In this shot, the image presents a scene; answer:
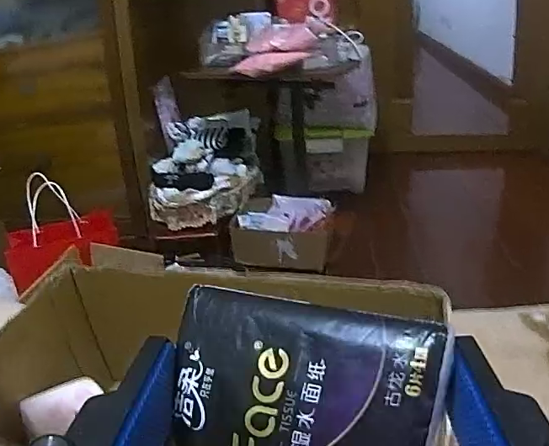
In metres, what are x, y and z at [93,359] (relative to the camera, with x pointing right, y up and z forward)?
(-0.132, -0.099, 0.353)

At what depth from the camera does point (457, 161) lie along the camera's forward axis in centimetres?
192.2

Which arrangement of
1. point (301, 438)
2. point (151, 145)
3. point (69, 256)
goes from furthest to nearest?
point (151, 145) → point (69, 256) → point (301, 438)

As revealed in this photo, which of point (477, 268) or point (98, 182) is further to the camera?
point (98, 182)

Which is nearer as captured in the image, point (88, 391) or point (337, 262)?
point (88, 391)

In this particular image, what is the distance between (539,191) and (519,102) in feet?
1.322

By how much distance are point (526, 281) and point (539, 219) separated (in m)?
0.365

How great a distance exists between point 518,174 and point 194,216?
1222mm

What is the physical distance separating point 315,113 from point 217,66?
1.205ft

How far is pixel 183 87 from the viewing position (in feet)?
4.880

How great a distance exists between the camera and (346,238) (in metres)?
1.444

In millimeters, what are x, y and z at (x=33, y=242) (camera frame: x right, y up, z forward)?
(-459, -39, 915)

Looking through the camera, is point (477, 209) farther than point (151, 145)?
Yes

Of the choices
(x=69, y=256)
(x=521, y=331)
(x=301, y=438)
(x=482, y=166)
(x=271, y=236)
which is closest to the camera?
(x=301, y=438)

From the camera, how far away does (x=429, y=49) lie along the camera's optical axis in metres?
1.815

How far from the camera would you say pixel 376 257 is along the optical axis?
1.368 meters

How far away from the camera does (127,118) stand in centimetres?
129.6

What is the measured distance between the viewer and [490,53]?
5.859 feet

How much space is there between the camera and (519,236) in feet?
4.588

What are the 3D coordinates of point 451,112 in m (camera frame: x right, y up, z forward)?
(0.689, 0.433, 1.921)

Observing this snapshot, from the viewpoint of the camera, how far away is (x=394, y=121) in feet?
6.254

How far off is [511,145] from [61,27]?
1683 millimetres

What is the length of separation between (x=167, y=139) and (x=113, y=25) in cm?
37.3
